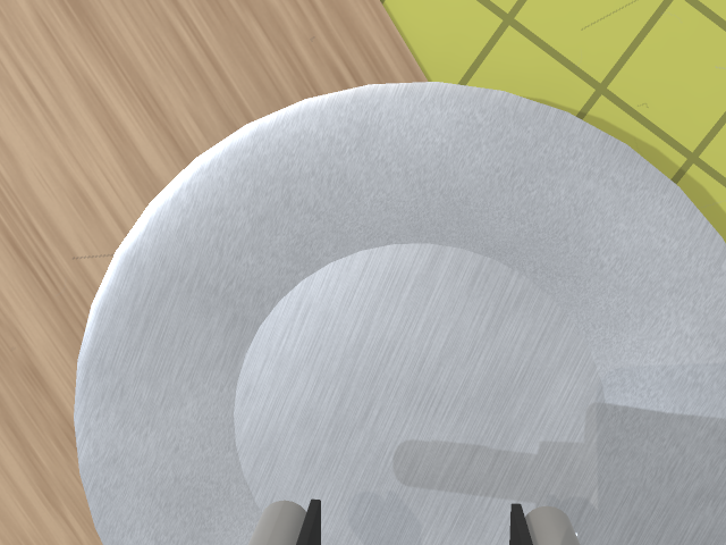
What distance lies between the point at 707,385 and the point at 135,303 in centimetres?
13.9

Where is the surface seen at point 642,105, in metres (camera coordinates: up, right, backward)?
(0.041, 0.068, -0.154)

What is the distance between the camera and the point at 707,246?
0.14 m

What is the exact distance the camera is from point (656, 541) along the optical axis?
15.6 cm

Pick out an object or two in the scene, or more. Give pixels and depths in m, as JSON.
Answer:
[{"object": "plate", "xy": [427, 337], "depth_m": 0.164}]

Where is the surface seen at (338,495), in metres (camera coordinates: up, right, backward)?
(-0.059, -0.006, -0.173)

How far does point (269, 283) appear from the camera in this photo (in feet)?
0.54

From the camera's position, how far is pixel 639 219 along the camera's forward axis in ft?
0.47

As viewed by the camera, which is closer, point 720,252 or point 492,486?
point 720,252

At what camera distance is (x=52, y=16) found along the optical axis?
0.17 metres

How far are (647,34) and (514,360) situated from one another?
8.5 cm

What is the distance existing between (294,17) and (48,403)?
12.4cm

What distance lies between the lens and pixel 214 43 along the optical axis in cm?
16.5

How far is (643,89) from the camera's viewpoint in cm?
15.3

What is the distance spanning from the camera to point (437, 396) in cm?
16.6

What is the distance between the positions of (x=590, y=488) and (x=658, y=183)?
79 millimetres
